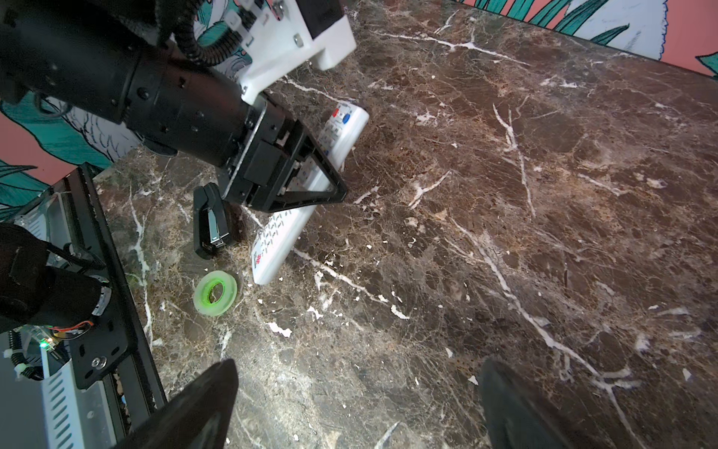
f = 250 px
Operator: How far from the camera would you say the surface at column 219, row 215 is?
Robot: The camera is 0.338 m from the surface at column 219, row 215.
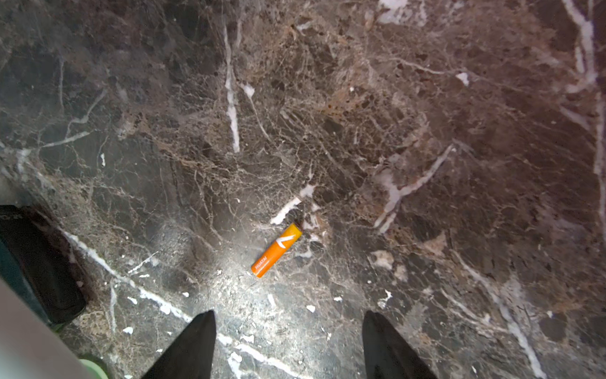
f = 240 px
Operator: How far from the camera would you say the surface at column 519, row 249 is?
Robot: The camera is 0.162 m from the surface at column 519, row 249.
